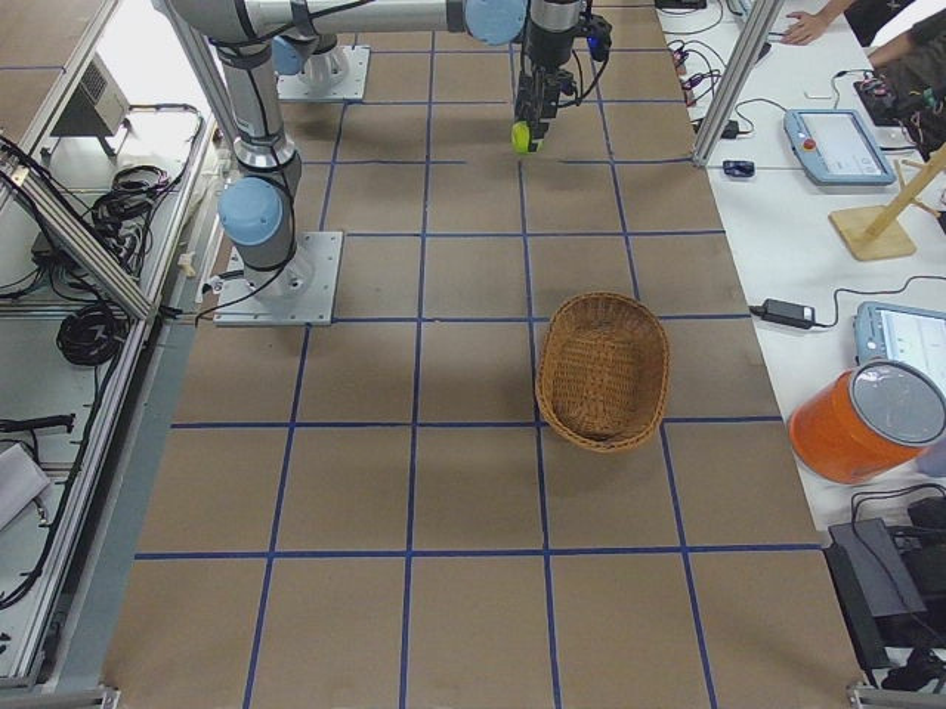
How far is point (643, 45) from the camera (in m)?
1.688
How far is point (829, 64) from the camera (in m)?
1.762
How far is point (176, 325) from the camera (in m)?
2.133
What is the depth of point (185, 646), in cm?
87.6
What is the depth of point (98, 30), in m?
1.715
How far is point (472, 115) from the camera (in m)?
1.504
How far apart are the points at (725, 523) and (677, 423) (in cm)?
19.6
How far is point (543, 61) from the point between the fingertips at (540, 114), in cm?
12.7
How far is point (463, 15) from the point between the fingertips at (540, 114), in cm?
33.8
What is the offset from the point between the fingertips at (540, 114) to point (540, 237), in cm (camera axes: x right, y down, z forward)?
3.7, 16.7, 29.3
